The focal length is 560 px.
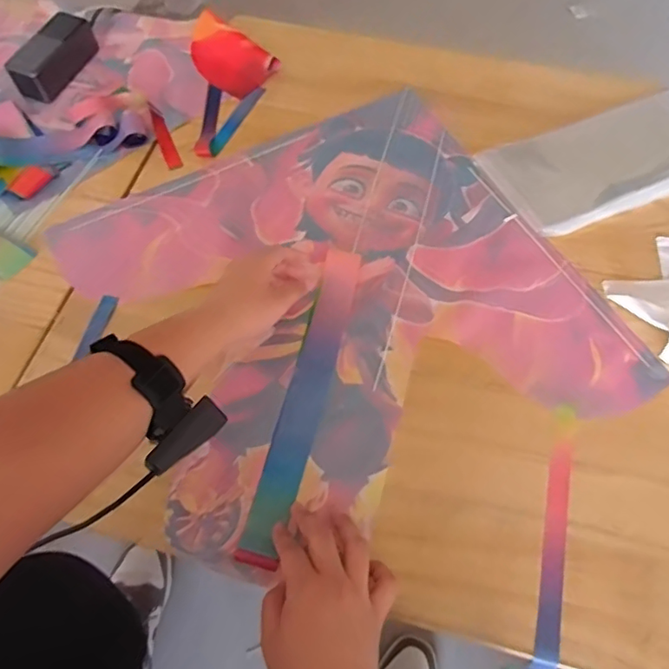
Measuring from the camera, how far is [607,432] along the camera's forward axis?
21.89 inches

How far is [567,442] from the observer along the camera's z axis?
0.56 m

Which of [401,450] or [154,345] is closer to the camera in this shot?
[154,345]

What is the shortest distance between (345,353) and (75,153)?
450mm

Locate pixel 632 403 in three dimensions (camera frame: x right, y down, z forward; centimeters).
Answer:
(30.7, 7.0, 56.8)

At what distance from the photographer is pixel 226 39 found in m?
0.81

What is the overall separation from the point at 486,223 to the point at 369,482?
1.134 feet

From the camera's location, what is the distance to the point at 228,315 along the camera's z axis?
50.1cm

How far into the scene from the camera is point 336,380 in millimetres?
591

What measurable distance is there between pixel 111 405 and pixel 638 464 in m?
0.48

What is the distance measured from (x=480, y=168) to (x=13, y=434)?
1.965ft

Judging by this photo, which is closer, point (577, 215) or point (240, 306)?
point (240, 306)

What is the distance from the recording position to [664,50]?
1648 millimetres

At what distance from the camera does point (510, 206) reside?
68.7 centimetres

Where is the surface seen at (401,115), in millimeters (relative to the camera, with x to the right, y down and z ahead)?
(92, -301, 756)

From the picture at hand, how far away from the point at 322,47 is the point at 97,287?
1.539 ft

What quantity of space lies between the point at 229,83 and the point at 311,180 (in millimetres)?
206

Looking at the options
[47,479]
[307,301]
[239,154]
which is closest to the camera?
[47,479]

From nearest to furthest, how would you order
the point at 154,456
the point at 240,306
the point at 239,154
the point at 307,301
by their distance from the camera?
the point at 154,456 < the point at 240,306 < the point at 307,301 < the point at 239,154

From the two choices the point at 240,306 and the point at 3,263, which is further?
the point at 3,263

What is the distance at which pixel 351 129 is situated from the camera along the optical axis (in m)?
0.75

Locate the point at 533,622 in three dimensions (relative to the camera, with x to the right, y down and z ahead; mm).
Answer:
(172, 248, 485)

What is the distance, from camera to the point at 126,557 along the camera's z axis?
942 millimetres
